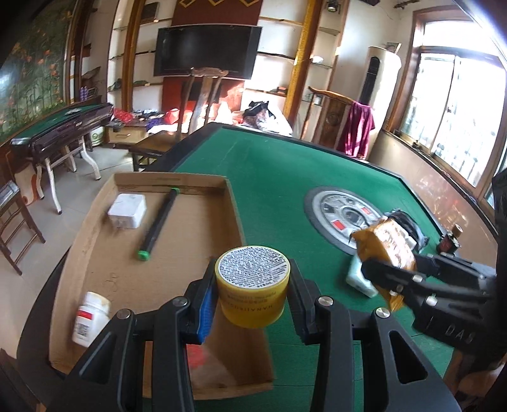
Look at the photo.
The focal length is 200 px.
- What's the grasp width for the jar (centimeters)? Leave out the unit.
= 3.5
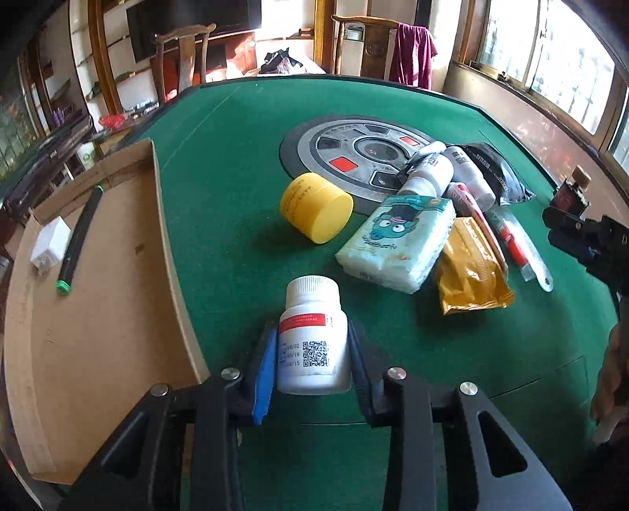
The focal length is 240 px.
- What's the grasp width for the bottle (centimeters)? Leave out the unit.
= 3.0
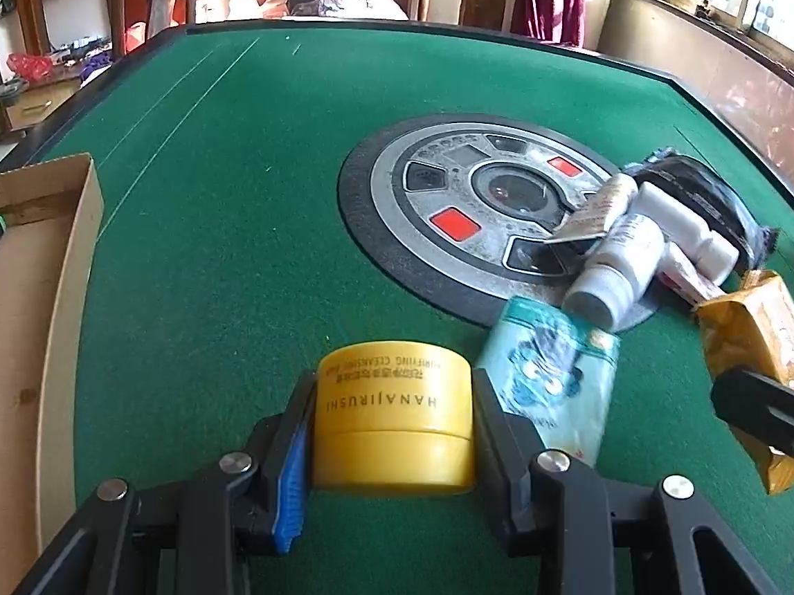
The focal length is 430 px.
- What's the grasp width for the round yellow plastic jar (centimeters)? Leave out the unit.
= 3.6
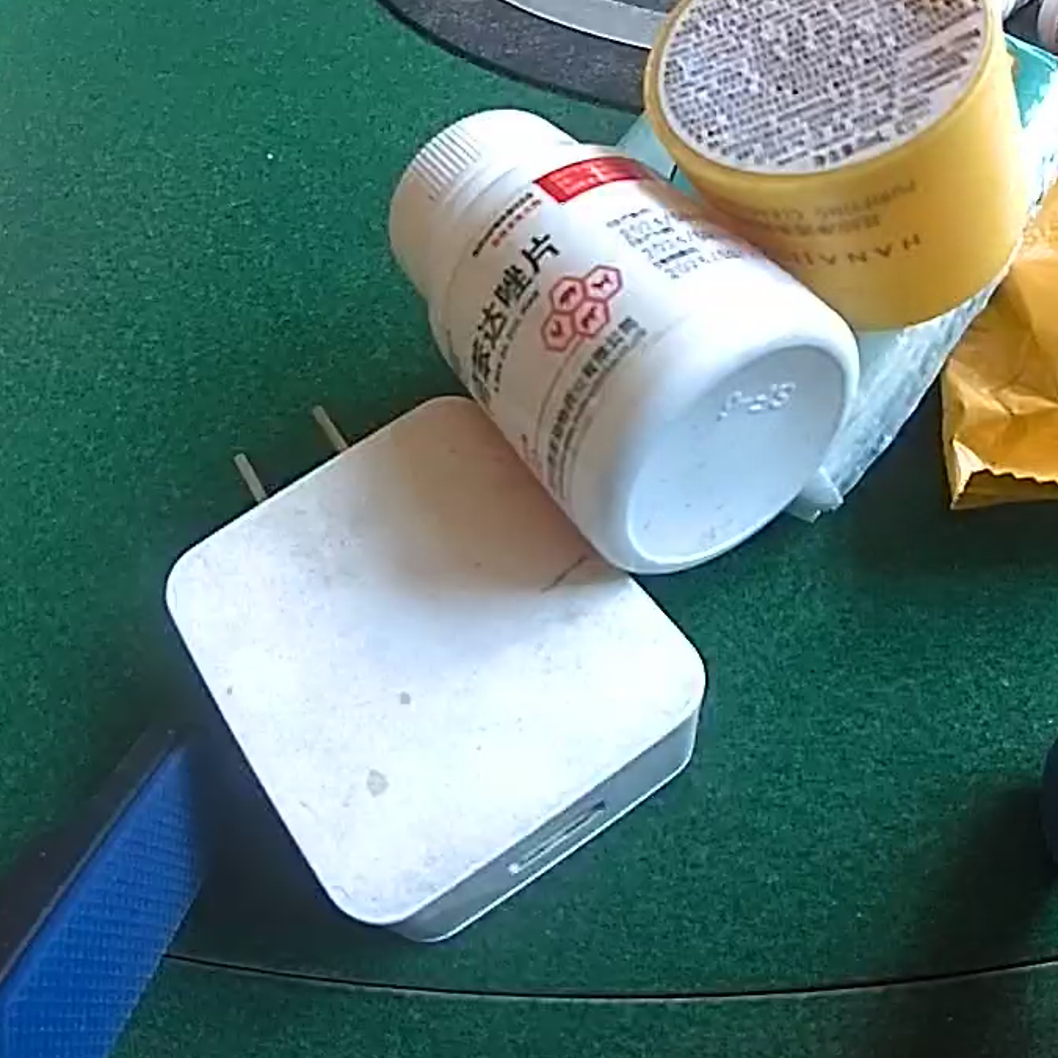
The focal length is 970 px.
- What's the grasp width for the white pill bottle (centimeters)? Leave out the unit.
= 3.1
